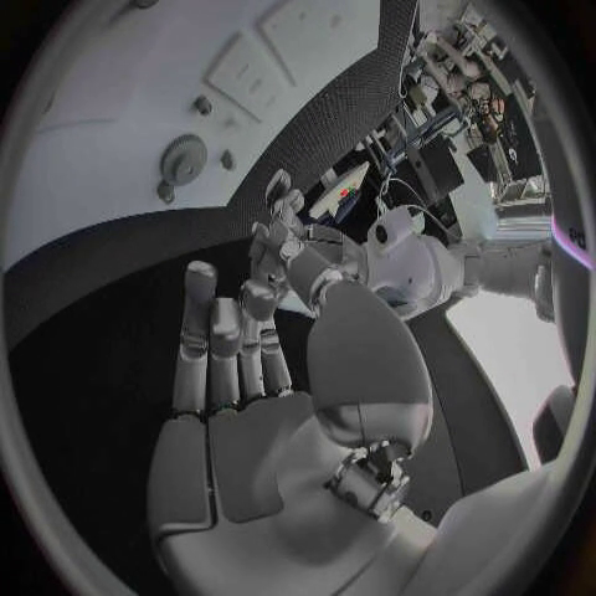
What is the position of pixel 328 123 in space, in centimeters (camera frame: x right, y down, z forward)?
(7.8, -30.8, 28.7)

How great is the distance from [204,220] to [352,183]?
1.398 m

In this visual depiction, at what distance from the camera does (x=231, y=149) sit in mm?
200

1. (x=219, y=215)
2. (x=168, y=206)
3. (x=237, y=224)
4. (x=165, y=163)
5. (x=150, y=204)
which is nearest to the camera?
(x=165, y=163)

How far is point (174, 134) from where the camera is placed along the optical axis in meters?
0.117

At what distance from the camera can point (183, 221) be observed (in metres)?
0.252

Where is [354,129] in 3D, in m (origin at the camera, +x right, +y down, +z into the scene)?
(0.177, -0.386, 0.367)

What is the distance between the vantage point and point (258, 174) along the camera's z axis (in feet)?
1.022

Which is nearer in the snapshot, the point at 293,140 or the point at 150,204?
the point at 150,204

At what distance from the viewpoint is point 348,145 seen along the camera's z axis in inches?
17.47

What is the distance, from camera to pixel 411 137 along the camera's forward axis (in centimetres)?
69.3

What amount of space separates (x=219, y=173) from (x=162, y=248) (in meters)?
0.160

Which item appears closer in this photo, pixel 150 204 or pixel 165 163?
pixel 165 163

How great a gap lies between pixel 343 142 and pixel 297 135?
22.6 centimetres

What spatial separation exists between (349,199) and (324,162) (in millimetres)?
1347

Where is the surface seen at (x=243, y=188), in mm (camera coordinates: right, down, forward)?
(-104, -185, 315)

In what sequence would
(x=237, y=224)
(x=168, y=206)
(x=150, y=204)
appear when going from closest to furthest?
(x=150, y=204) < (x=168, y=206) < (x=237, y=224)

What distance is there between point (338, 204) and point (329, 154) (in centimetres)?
127.4

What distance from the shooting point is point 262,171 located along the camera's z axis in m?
0.312

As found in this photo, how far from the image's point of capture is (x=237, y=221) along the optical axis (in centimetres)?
41.9

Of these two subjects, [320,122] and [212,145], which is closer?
[212,145]

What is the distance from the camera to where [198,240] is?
0.339 meters

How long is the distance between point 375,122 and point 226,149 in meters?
0.495
